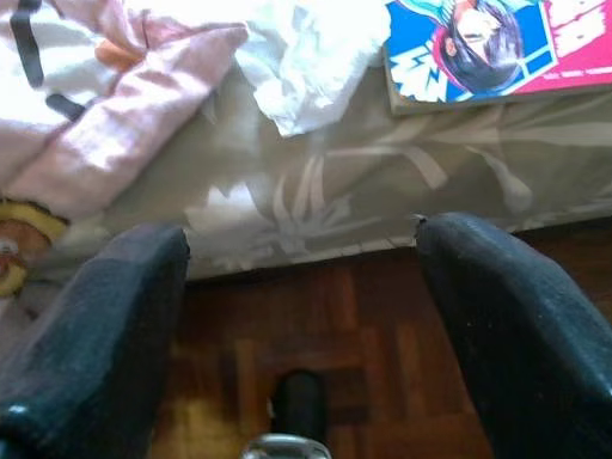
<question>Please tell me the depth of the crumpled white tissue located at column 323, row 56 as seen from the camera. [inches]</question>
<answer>10.5 inches.</answer>
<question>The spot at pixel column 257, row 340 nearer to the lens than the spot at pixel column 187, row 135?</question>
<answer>No.</answer>
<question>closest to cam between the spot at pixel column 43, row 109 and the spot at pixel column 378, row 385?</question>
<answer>The spot at pixel column 43, row 109.</answer>
